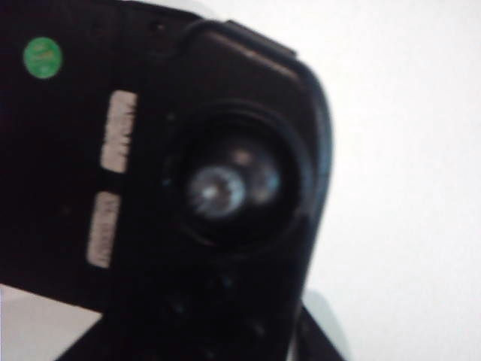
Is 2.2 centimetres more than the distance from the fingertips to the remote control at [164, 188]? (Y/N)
N

